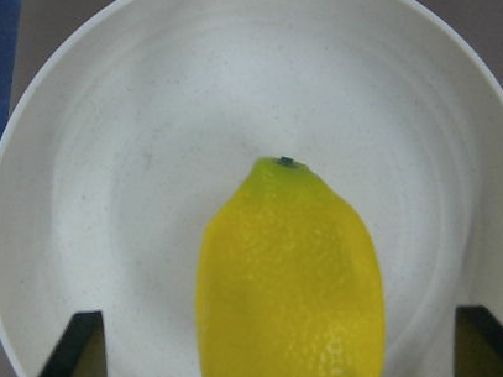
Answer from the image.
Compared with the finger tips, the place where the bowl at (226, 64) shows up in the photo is higher.
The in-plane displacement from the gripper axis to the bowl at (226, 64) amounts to 15 mm left and 70 mm up.
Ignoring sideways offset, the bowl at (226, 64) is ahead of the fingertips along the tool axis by 69 mm.
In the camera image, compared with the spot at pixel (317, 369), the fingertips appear higher.
